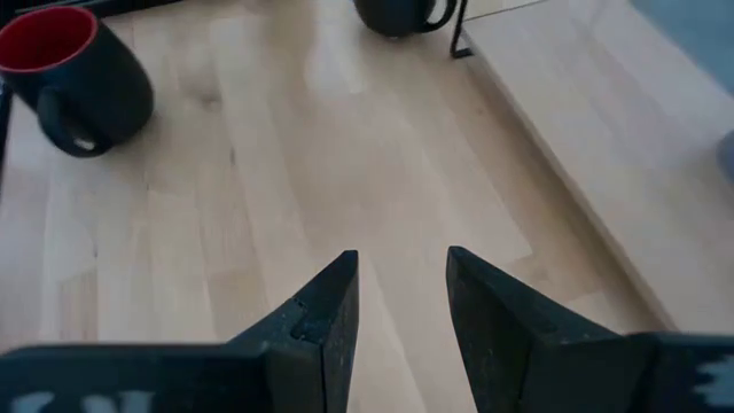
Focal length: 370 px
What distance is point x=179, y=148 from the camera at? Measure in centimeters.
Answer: Approximately 39.3 centimeters.
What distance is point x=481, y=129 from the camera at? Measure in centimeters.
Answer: Approximately 40.1 centimeters.
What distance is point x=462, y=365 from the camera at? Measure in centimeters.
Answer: Approximately 29.2 centimeters.
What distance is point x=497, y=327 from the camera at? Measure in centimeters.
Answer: Approximately 7.4 centimeters.
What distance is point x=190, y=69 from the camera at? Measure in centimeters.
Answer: Approximately 44.8 centimeters.
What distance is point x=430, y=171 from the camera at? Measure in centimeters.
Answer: Approximately 37.6 centimeters.
